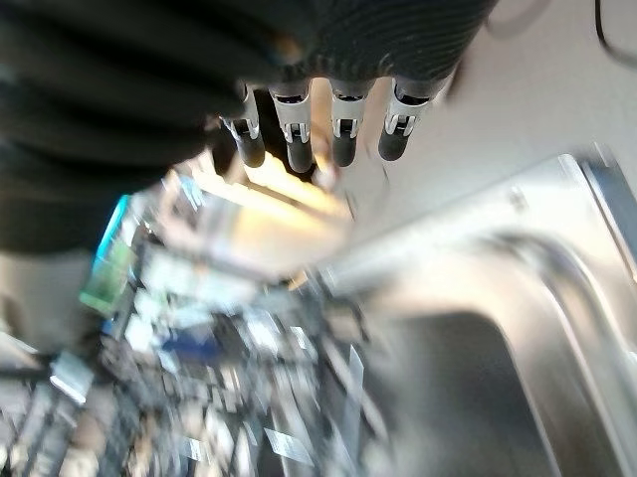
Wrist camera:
the spot at pixel (x=76, y=252) depth value (cm) = 19.9
Distance (the spot at pixel (x=286, y=64), the spot at pixel (x=381, y=68)) (cm) = 2.1
the spot at pixel (x=618, y=364) vs the spot at pixel (x=381, y=68) farther = spot at pixel (x=618, y=364)
camera range to the spot at pixel (x=548, y=443) (cm) = 23.3
estimated depth of the spot at pixel (x=625, y=410) (cm) = 20.7
less depth (the spot at pixel (x=377, y=234) vs the spot at pixel (x=286, y=64)) = spot at pixel (x=286, y=64)
